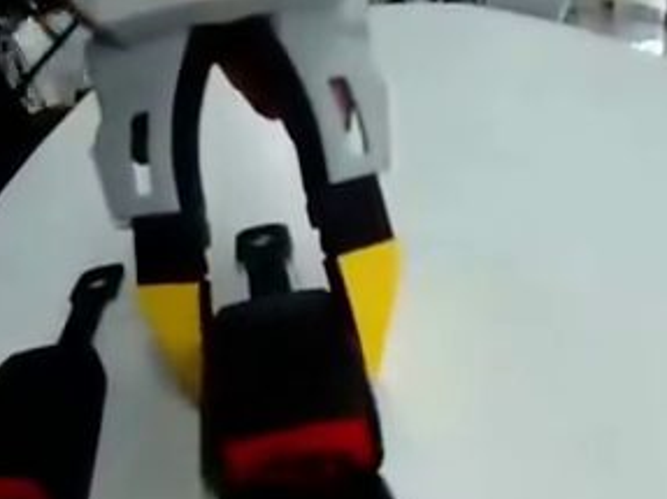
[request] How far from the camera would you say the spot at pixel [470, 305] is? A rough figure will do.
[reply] ~21 centimeters
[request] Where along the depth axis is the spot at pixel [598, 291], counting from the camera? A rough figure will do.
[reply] ~21 centimeters
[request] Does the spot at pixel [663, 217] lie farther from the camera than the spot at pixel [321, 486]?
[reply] yep
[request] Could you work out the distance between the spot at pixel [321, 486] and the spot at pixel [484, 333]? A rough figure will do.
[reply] ~10 centimeters
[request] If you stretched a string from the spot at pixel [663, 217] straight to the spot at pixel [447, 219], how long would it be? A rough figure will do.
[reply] ~15 centimeters
